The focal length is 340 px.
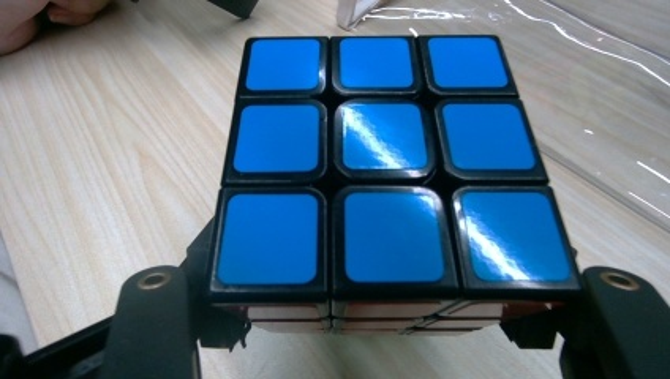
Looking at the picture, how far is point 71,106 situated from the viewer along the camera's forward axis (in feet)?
0.64

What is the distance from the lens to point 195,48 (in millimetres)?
220

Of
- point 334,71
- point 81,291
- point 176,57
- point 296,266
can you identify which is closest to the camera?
point 296,266

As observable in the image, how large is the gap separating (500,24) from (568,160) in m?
0.11

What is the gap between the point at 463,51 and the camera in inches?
3.43

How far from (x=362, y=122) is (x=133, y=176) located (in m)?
0.14

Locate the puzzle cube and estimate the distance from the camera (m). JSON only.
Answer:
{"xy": [391, 179], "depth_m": 0.071}

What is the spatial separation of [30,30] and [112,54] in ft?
0.18

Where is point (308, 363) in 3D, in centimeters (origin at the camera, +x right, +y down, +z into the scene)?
(-0.9, 6.3, 12.2)

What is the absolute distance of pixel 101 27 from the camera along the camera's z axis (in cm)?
23.5

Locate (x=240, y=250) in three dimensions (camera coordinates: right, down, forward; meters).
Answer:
(-0.017, 0.011, 0.064)

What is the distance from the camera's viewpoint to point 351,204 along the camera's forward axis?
6.8cm

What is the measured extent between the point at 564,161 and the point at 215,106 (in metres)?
0.18

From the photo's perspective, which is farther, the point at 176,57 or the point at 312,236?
the point at 176,57

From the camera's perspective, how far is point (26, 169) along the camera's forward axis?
0.570 ft

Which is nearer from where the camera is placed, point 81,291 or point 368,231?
point 368,231

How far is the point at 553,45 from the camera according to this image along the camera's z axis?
205mm

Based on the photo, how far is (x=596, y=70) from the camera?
19.2cm
